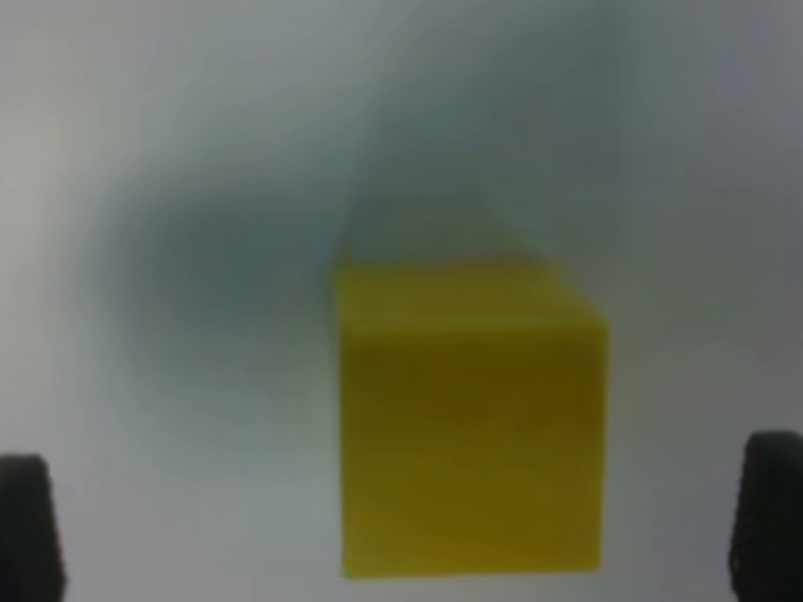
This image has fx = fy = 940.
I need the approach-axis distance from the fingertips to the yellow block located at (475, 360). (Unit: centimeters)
Roughly 2.2 centimeters ahead of the tips.

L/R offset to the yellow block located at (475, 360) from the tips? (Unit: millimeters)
That's 14 millimeters to the right.

